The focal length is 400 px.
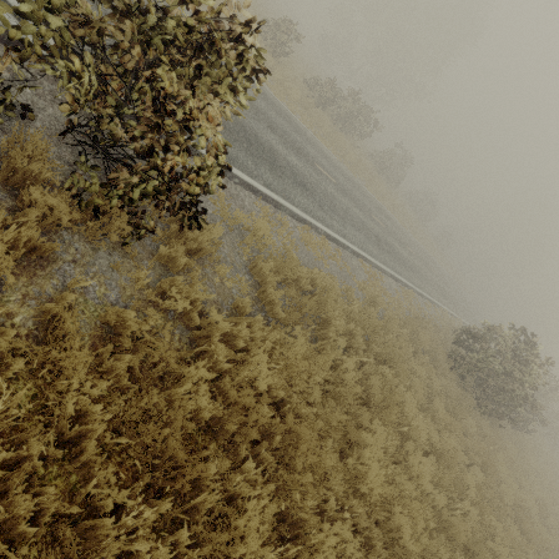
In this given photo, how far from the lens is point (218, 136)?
3628 millimetres

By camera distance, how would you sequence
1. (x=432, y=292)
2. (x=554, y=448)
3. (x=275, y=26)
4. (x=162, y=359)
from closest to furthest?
(x=162, y=359) < (x=275, y=26) < (x=432, y=292) < (x=554, y=448)

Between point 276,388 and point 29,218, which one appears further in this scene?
point 276,388

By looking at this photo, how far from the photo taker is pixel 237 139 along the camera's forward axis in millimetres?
9149

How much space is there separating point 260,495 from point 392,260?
14.7m

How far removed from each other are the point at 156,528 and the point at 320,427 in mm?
2696

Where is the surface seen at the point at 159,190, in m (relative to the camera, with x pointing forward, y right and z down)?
(3.65, -1.10, -0.83)

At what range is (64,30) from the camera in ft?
9.76

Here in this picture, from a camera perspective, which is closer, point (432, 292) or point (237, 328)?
point (237, 328)

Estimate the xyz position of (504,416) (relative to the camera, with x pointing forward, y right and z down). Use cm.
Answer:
(1678, 932, 557)

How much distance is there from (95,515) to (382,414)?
5685 mm

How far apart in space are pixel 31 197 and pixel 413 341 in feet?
38.5

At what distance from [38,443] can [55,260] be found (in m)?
1.70

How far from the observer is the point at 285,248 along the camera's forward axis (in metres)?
8.70

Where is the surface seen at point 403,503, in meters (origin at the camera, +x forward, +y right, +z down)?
(6.68, 2.00, 3.56)

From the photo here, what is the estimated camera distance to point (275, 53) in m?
19.7

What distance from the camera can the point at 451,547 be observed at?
26.4ft

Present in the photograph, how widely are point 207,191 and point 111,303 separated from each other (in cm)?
155

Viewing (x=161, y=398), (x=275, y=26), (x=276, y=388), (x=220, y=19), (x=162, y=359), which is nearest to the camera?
(x=220, y=19)

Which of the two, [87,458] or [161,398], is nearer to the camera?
[87,458]

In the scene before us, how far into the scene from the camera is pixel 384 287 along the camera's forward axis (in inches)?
573
